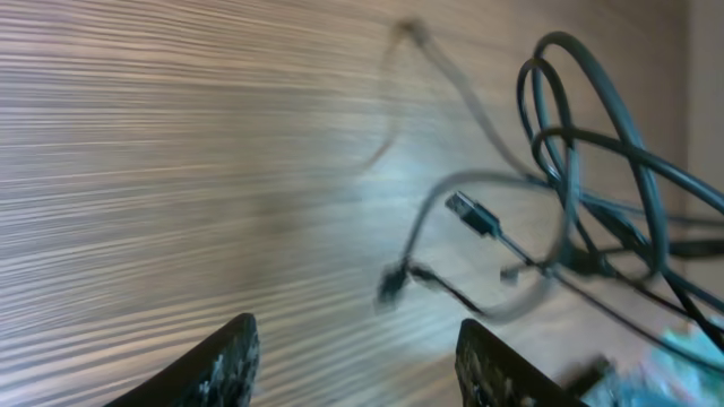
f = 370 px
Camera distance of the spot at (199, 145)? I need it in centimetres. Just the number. 20.5
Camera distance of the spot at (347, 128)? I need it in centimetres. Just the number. 26.1
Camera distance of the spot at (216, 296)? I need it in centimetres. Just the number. 21.3
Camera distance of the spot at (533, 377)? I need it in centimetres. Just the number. 6.3
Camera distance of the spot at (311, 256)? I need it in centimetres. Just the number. 24.8
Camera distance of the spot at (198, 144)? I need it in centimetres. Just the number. 20.5
